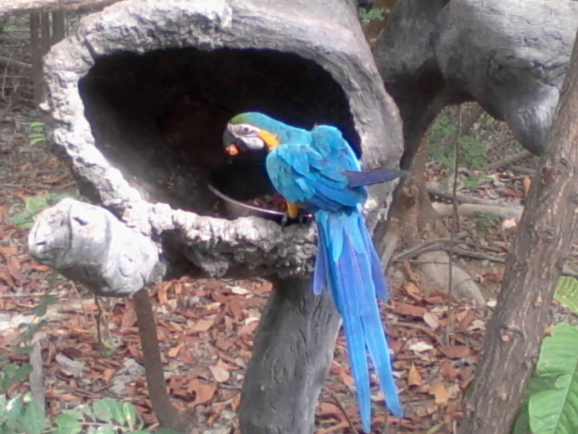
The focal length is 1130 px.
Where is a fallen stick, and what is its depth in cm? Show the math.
Pixel: (479, 210)
Edge pixels: (434, 209), (520, 212)
Apparent size = √((520 - 434)² + (212 - 209)²) = 86 px
Actual size ≈ 32.2 cm
Depth = focal length × actual size / apparent size = 1130 × 32.2 / 86 = 423.1 cm
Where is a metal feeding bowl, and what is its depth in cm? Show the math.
Pixel: (244, 191)
Edge pixels: (212, 172), (306, 220)
Apparent size = √((306 - 212)² + (220 - 172)²) = 106 px
Actual size ≈ 25.8 cm
Depth = focal length × actual size / apparent size = 1130 × 25.8 / 106 = 275.0 cm
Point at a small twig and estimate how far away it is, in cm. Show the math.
Pixel: (452, 228)
Edge pixels: (447, 343), (459, 105)
Apparent size = √((459 - 447)² + (343 - 105)²) = 238 px
Actual size ≈ 75.1 cm
Depth = focal length × actual size / apparent size = 1130 × 75.1 / 238 = 356.6 cm
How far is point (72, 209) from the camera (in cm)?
204.1
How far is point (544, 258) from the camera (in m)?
2.328
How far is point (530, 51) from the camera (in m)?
2.406
